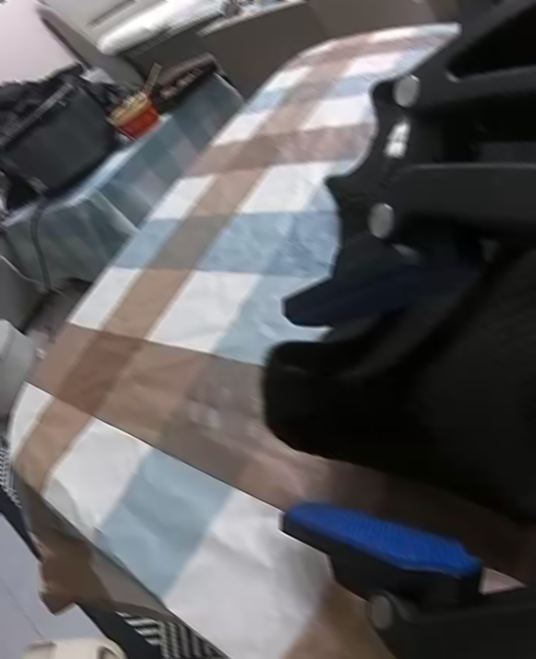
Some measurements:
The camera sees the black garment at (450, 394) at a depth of 18.5 cm.
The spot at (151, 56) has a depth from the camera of 260.5 cm.
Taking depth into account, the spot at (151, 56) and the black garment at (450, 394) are 316.0 cm apart.
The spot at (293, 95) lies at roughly 56.1 cm from the camera.
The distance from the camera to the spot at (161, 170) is 121.7 cm.
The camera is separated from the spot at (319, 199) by 37.6 cm.
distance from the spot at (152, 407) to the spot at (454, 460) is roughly 20.3 cm
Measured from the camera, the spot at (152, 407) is 30.0 cm away.
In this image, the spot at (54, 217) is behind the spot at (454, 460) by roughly 105.3 cm.
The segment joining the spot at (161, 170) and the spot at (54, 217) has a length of 34.7 cm.
